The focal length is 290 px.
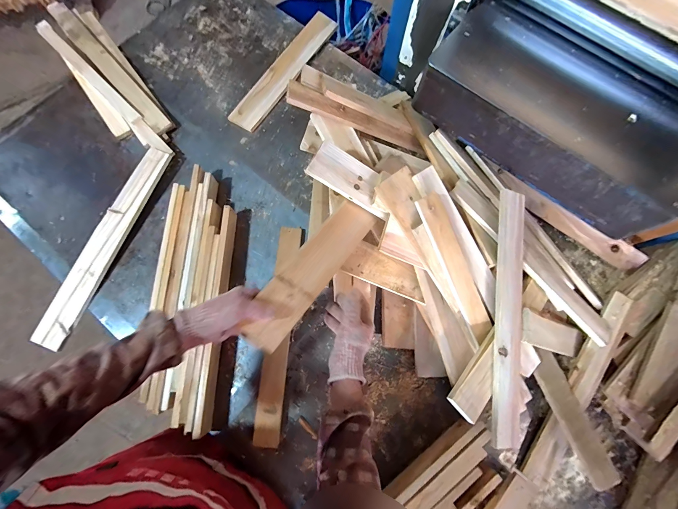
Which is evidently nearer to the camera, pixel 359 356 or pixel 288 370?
pixel 359 356

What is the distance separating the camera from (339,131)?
0.640 m

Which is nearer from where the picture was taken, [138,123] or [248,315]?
[248,315]

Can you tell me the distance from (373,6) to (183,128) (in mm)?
953

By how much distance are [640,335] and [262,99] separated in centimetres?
111.0

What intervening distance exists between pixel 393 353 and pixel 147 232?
2.234ft

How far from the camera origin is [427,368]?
64.5 centimetres

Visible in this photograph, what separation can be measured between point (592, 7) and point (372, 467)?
2.867ft

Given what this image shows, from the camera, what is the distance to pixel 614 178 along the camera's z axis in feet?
1.671

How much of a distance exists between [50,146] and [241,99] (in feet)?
1.786

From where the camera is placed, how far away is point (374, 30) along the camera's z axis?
1215mm

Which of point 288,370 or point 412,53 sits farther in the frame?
point 412,53

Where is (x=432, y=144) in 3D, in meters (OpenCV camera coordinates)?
(0.221, -0.260, 0.682)

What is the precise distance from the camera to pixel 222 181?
769 mm

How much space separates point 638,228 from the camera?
1.793ft

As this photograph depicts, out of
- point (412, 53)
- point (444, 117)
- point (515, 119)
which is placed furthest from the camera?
point (412, 53)

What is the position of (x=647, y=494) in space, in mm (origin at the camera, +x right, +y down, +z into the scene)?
(622, 484, 578)

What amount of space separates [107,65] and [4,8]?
1443 millimetres

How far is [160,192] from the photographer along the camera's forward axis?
29.62 inches

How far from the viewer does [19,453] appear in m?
0.298

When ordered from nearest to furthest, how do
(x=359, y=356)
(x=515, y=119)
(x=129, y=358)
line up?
(x=129, y=358), (x=359, y=356), (x=515, y=119)

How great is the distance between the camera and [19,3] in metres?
1.450

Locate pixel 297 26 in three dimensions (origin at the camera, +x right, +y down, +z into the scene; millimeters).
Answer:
(-129, -703, 886)
